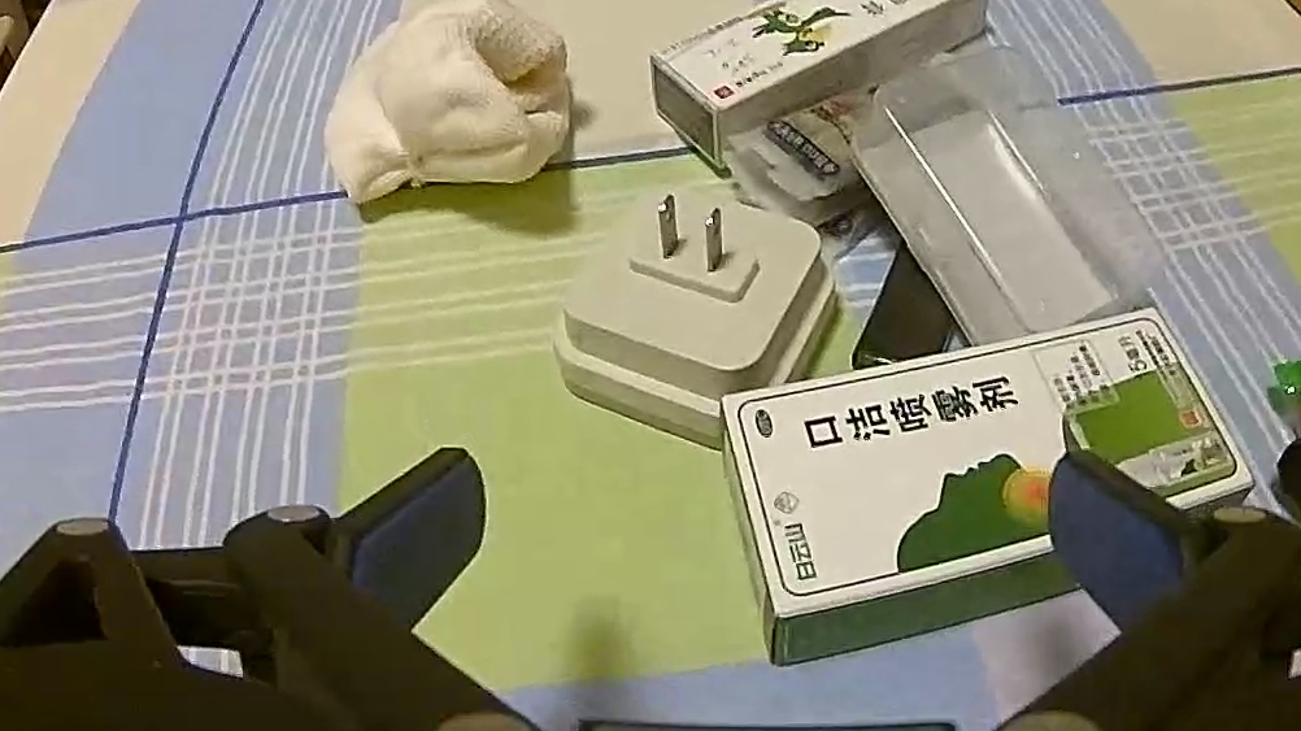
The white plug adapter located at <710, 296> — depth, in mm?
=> 243 mm
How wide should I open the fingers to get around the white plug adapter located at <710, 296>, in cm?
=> 6.2 cm
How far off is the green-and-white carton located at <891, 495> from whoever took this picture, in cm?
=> 20.0 cm
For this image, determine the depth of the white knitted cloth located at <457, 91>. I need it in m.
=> 0.266 m
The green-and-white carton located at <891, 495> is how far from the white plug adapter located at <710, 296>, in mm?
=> 71 mm
